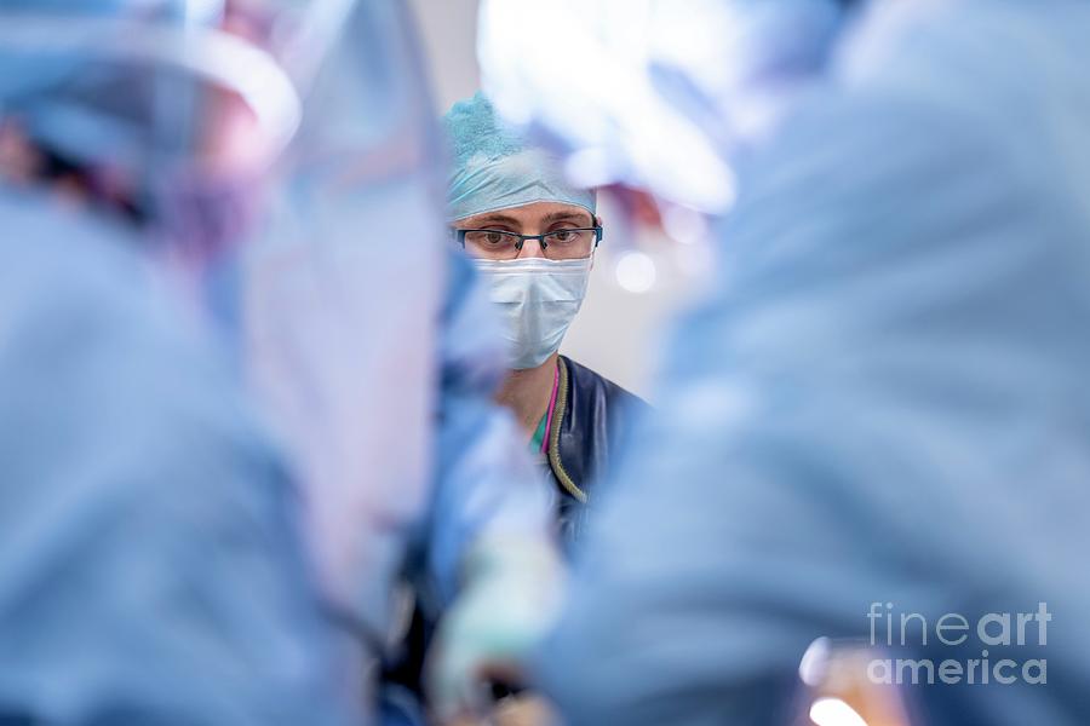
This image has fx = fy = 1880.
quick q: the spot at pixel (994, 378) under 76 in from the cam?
Yep

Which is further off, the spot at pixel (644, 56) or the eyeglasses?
The eyeglasses

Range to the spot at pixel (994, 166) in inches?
39.8 in

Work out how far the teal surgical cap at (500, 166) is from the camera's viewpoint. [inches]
71.4 in

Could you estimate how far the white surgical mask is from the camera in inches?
73.0 in

